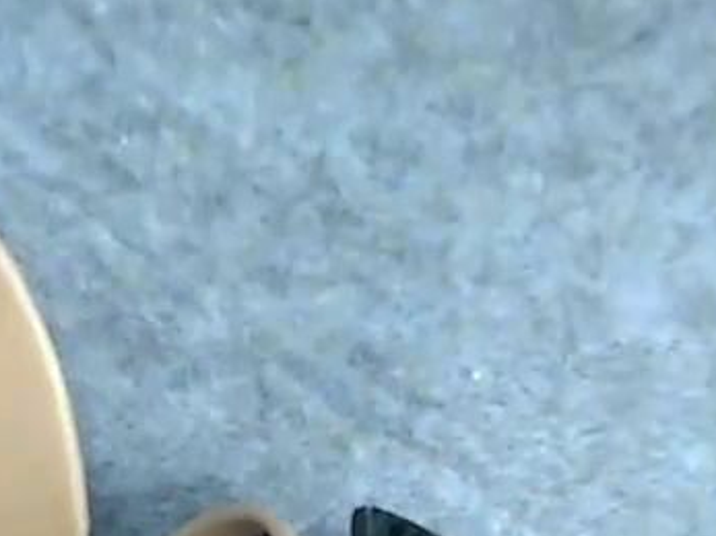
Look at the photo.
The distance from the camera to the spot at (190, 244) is 12.1 centimetres.
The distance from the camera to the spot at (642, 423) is 13.2 centimetres.
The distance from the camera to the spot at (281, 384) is 12.8 centimetres.
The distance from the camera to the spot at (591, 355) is 12.9 centimetres.
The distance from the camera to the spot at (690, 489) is 13.7 centimetres.
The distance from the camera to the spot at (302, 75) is 11.5 centimetres.
